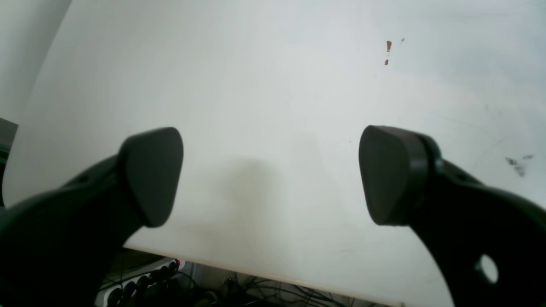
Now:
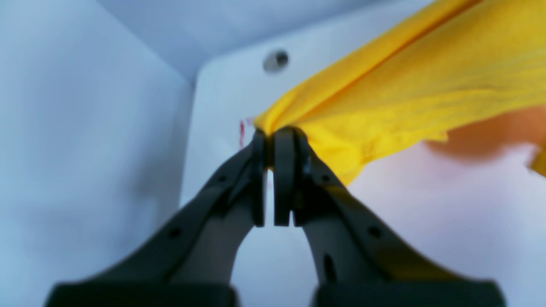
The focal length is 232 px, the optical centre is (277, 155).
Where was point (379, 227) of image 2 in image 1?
on the gripper
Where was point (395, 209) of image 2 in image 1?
out of view
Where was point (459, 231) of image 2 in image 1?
out of view
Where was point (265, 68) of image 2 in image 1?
out of view
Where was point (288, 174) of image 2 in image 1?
moved
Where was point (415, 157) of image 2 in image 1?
out of view
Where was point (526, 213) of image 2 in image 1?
out of view
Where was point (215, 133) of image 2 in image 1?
out of view
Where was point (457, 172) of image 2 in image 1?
out of view
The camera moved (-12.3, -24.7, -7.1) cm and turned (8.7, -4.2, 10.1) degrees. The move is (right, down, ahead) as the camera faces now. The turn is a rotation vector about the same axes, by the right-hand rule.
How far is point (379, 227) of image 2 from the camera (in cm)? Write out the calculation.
In image 1: it moves with the camera, so can't triangulate
Estimated depth ≈ 6.4 cm
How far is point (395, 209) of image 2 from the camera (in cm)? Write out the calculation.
In image 1: out of view, so can't triangulate
Estimated depth ≈ 32.4 cm
